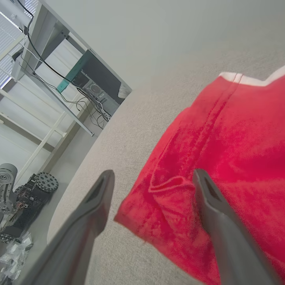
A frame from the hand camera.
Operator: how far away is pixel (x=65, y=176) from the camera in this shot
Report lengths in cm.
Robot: 161 centimetres
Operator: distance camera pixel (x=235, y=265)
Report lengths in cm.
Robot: 6 centimetres
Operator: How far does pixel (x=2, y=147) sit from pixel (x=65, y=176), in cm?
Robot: 80 centimetres
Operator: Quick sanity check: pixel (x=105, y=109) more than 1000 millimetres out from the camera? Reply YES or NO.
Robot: YES
